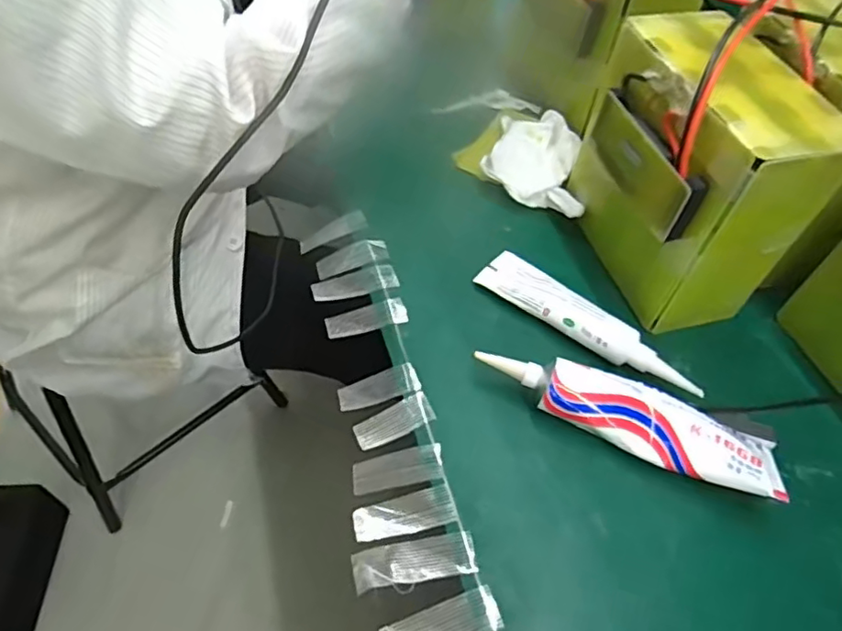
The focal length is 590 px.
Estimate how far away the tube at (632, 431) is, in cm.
34.2
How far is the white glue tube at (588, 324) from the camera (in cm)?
38.5
